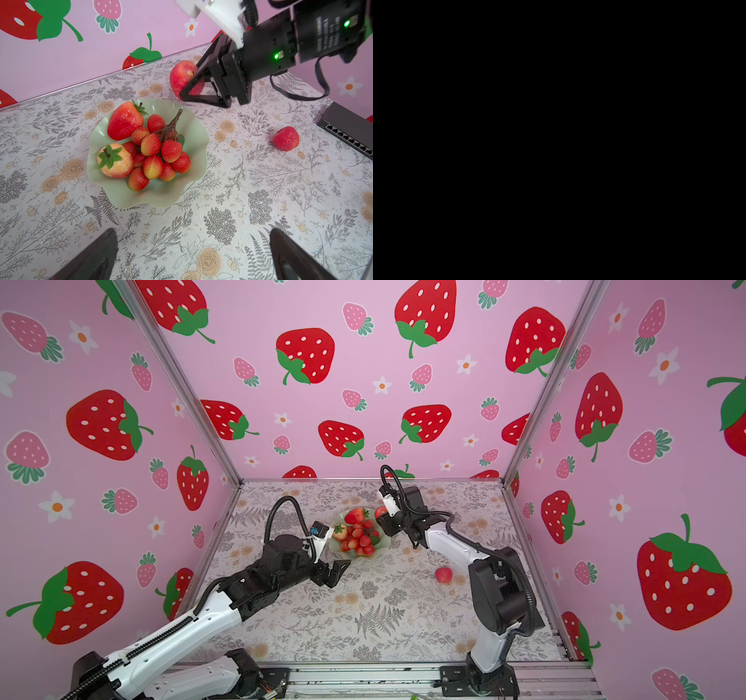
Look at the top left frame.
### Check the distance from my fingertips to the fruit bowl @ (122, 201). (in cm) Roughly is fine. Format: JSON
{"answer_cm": 21}

